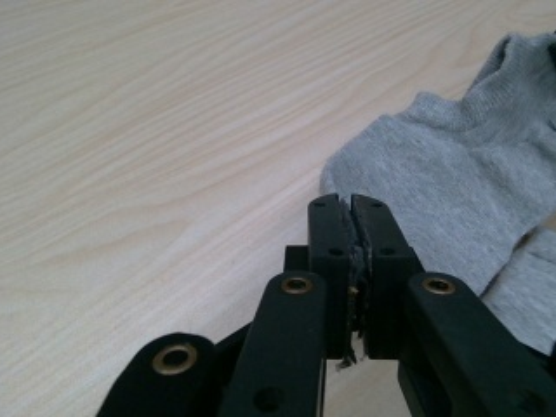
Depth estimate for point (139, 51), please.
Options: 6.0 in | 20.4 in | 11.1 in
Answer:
11.1 in
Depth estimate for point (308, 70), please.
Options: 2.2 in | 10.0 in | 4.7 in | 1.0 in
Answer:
10.0 in
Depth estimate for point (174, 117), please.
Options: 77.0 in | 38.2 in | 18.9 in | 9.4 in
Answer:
9.4 in
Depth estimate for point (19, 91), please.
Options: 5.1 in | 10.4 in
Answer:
10.4 in
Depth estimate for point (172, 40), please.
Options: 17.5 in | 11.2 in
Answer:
11.2 in
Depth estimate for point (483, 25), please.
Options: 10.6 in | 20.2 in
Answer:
10.6 in
